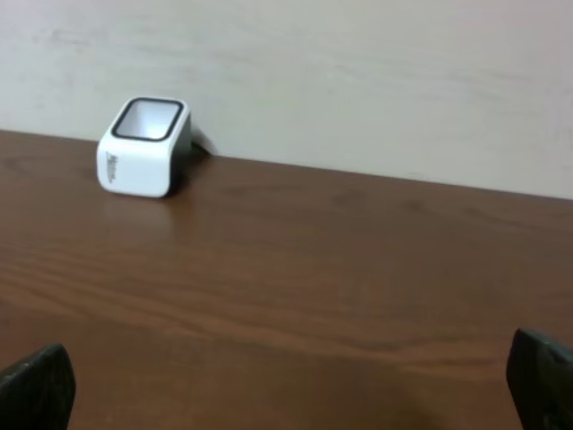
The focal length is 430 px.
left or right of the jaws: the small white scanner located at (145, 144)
left
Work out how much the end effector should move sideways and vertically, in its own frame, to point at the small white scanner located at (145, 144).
16 cm left, 5 cm down
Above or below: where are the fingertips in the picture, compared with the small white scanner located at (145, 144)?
below
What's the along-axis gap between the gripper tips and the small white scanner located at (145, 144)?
40 cm
